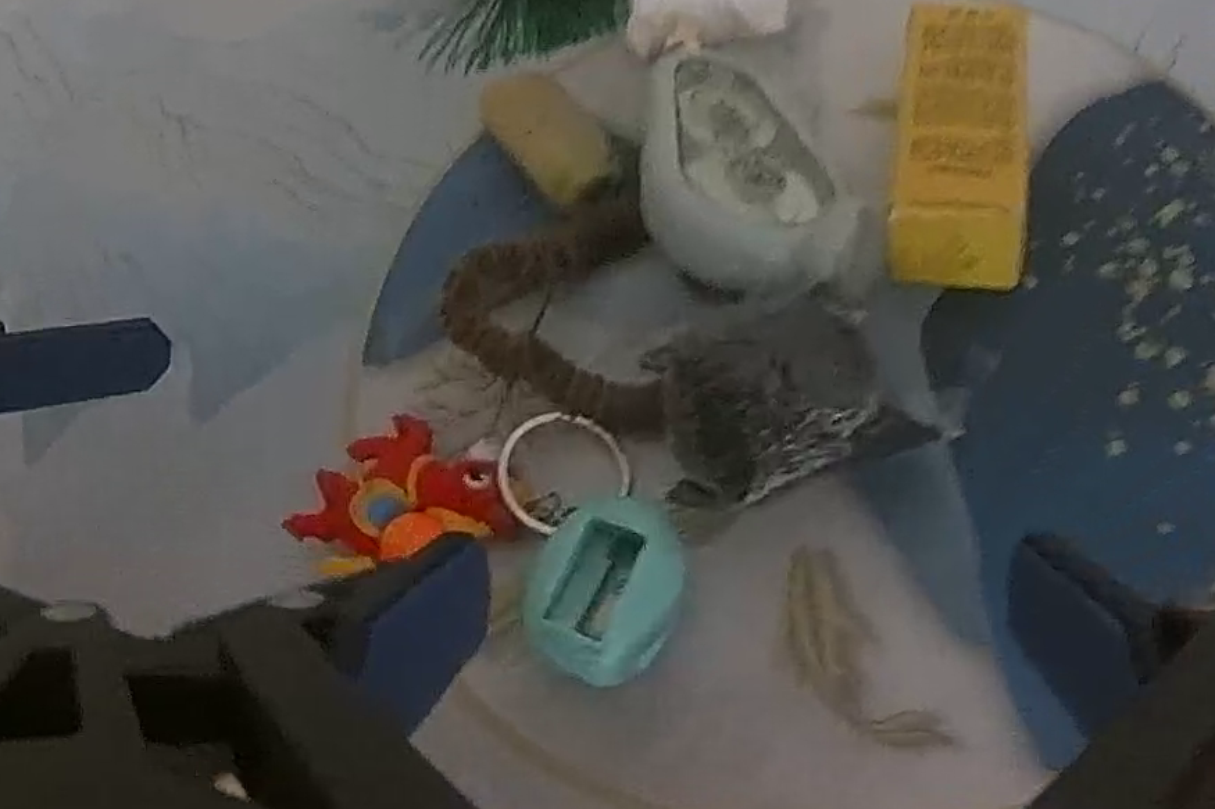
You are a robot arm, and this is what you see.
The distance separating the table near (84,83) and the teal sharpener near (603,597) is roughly three hundred twenty-six millimetres.
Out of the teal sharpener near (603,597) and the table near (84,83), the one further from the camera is the table.
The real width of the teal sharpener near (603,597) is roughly thirty-one millimetres.
